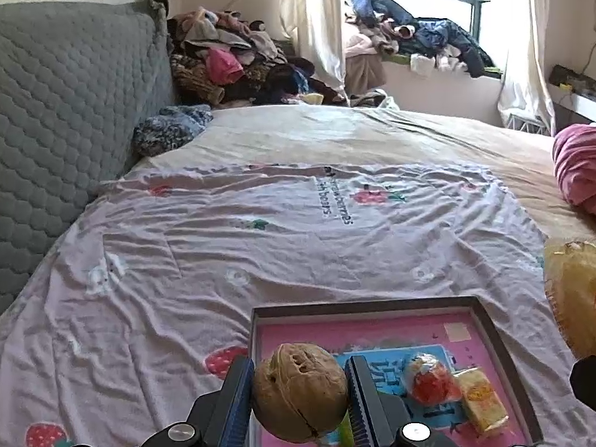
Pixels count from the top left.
Question: If the image is turned a quarter turn clockwise, does the small yellow packet at (481,401) end up lower or higher than the brown walnut?
a) higher
b) lower
Answer: b)

Question: In image terms, which way, left or right, should the gripper shift to go from the red candy at (430,381) over to the brown walnut?
a) left
b) right
Answer: a)

Question: If the camera had to face the red candy at (430,381) squarely, which way would it rotate, right or left?
a) right
b) left
Answer: a)

Question: Would the red candy at (430,381) need a longer hook than the brown walnut to pull it in to the camera?
a) yes
b) no
Answer: a)

